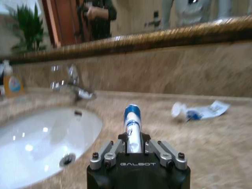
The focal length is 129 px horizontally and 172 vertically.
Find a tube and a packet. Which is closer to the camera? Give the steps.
Tube: at (132, 126), depth ≈ 21.7 cm
Packet: at (200, 109), depth ≈ 36.5 cm
Compare the depths: 21.7 < 36.5
Closer to the camera: tube
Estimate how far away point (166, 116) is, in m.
0.367
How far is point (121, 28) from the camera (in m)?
2.569
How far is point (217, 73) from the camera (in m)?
0.401
